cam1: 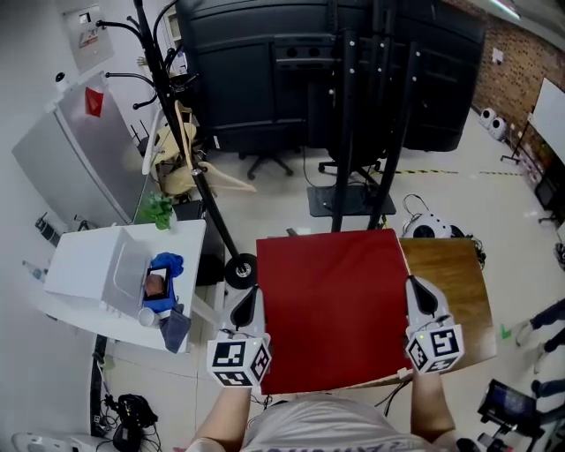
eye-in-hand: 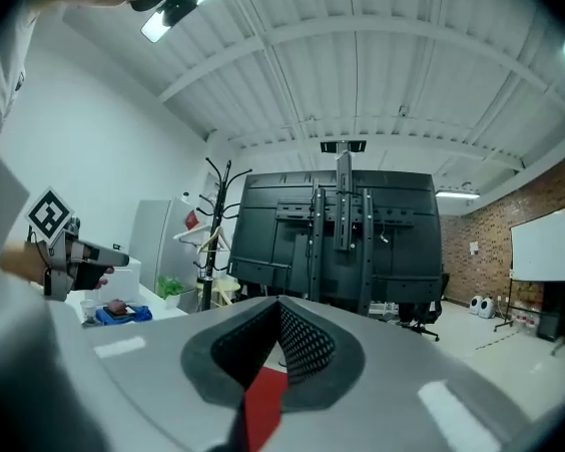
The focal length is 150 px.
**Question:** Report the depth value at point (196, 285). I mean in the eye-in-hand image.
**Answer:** 1.44 meters

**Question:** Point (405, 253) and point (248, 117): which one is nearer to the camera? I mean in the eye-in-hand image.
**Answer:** point (405, 253)

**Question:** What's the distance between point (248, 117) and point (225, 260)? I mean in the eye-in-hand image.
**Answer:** 2.13 meters

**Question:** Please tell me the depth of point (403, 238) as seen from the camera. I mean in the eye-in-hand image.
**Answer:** 0.62 meters

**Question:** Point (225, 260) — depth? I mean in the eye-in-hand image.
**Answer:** 2.29 meters

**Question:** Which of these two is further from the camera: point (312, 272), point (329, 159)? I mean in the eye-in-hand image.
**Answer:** point (329, 159)

